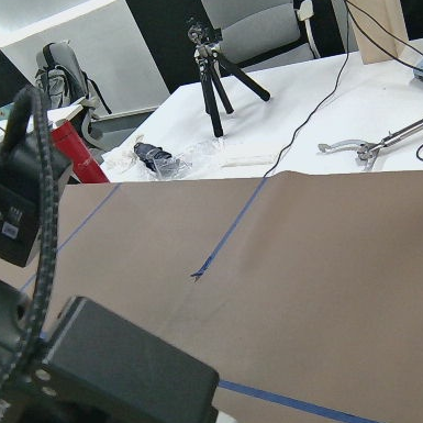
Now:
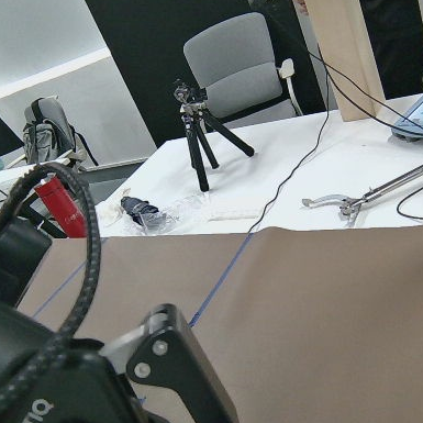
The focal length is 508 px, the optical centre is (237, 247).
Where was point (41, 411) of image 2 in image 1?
moved
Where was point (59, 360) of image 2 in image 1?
moved
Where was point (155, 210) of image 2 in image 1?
[168, 156]
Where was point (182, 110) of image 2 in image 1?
[197, 52]
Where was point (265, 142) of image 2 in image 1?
[281, 86]
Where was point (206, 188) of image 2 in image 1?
[220, 133]
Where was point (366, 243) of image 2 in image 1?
[383, 187]
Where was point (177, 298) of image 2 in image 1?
[190, 242]
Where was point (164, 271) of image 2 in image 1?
[177, 216]
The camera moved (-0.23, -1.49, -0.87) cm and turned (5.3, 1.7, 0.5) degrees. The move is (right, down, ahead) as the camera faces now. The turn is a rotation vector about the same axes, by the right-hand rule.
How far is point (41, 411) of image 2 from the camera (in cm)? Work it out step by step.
Match in image 1: it moved, so can't triangulate
Estimated depth ≈ 16.4 cm
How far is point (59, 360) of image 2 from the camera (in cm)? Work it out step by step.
Match in image 1: it moved, so can't triangulate
Estimated depth ≈ 16.2 cm
